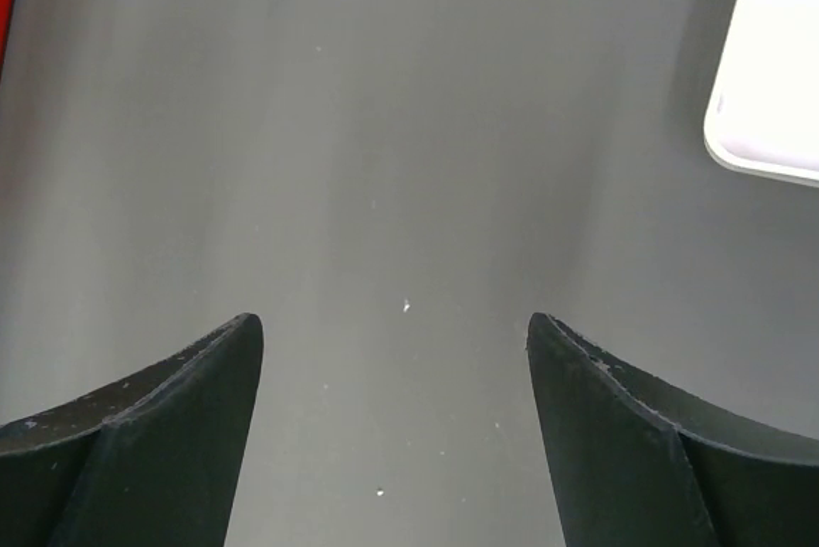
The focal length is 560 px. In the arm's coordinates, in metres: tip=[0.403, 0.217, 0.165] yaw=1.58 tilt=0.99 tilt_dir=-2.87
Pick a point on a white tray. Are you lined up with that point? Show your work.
White tray: pixel (785, 107)
Going straight down, the gripper lands at: (501, 308)
Gap right in the image ≈ 0.120 m
Gap up in the image ≈ 0.083 m
Image right, in the arm's axes = (cos(yaw), sin(yaw)) = (cos(1.58), sin(1.58)) = (-0.009, 1.000)
Image up, in the arm's axes = (-sin(yaw), cos(yaw)) = (-1.000, -0.009)
Move = gap right × image right + gap up × image up = 0.120 × (-0.009, 1.000) + 0.083 × (-1.000, -0.009) = (-0.084, 0.119) m
Target = tip + move = (0.403, 0.217) + (-0.084, 0.119) = (0.319, 0.336) m
Distance to move = √((-0.084)² + 0.119²) = 0.146 m
Lined up (within 0.02 m)? 0.146 ≥ 0.02, so no
